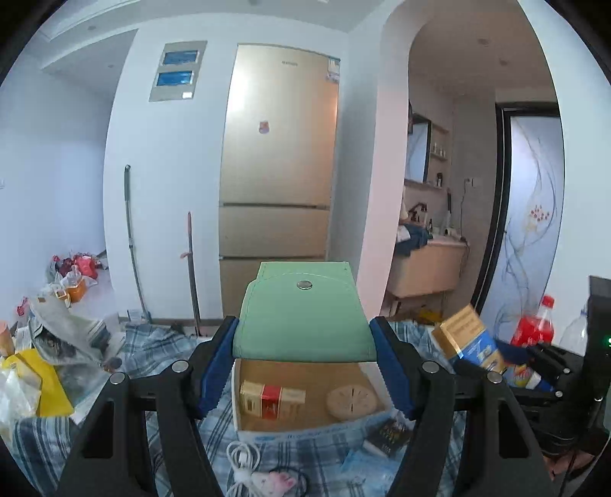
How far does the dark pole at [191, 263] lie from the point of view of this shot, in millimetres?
around 1177 mm
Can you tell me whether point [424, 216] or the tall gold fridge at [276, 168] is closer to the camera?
the tall gold fridge at [276, 168]
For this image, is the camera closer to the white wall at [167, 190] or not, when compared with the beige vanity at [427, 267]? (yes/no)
yes
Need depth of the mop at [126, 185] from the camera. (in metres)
around 1.177 m
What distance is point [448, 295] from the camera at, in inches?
around 77.6 in
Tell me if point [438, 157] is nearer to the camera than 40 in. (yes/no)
no
